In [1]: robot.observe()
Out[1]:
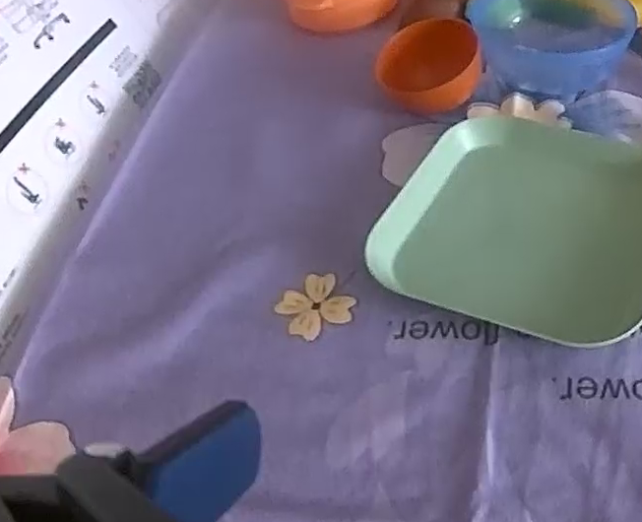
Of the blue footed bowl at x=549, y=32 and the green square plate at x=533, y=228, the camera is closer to the green square plate.
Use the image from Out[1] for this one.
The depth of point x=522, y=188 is 388 mm.
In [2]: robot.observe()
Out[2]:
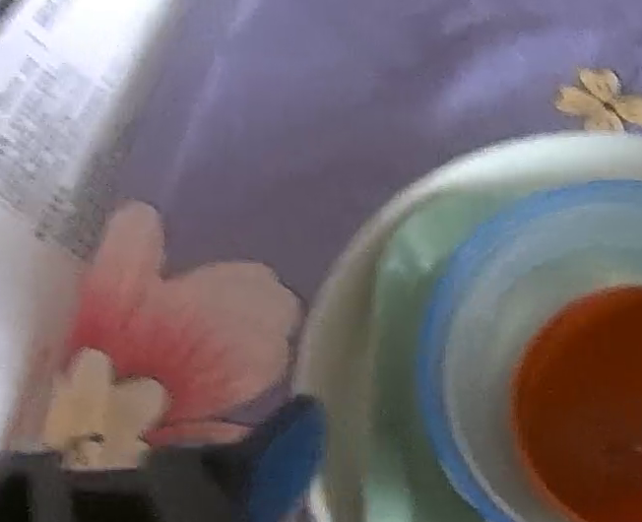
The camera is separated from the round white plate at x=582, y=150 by 233 mm.
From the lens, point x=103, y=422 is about 230 mm away.
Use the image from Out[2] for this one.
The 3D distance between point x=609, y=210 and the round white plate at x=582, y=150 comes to 60 mm.
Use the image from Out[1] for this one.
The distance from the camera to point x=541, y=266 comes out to 350 mm.
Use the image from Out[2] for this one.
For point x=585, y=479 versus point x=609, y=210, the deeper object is point x=609, y=210.
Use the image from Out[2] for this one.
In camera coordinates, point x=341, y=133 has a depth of 274 mm.
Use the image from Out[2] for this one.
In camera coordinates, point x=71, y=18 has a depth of 302 mm.
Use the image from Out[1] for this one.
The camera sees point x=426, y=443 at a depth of 302 mm.
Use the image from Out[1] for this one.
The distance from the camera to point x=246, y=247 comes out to 404 mm.
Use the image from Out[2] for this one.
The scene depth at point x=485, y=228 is 185 mm.
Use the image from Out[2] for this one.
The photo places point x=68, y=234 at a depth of 286 mm.
